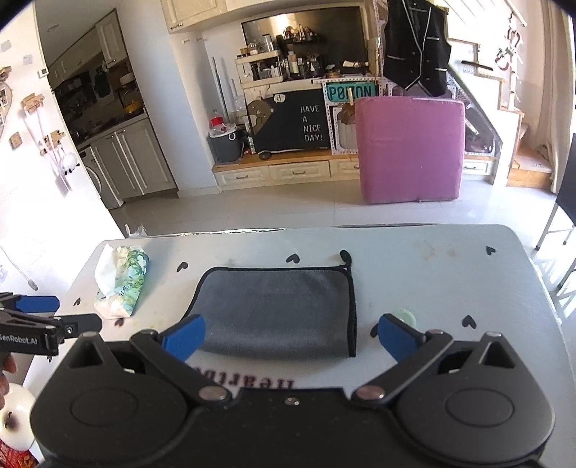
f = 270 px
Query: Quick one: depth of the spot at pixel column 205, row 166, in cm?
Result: Somewhere near 218.3 cm.
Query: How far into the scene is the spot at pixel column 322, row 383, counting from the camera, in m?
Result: Depth: 0.354 m.
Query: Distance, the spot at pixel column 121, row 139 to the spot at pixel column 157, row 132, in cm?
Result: I'd say 48.0 cm.
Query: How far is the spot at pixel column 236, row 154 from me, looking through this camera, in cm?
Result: About 218.4 cm from the camera.
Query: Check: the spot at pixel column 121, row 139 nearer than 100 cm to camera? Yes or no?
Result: No.
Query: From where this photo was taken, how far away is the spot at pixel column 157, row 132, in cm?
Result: I'd say 196.7 cm.
